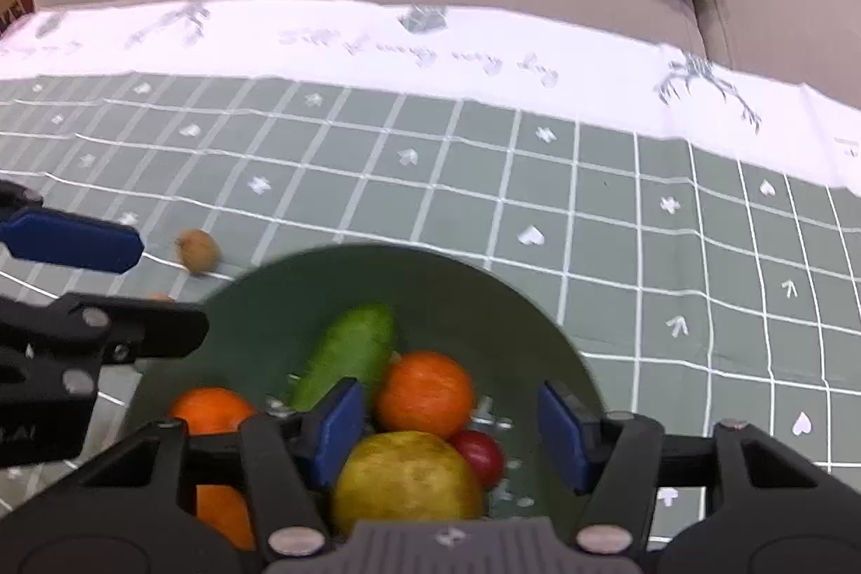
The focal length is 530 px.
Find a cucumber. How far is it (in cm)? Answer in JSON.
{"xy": [356, 345], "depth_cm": 23.0}
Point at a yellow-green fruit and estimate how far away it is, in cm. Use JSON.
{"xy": [395, 474], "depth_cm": 19.3}
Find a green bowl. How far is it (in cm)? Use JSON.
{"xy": [450, 307], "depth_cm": 23.7}
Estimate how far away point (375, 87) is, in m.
0.418
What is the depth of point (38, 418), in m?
0.073
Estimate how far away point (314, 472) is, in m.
0.091
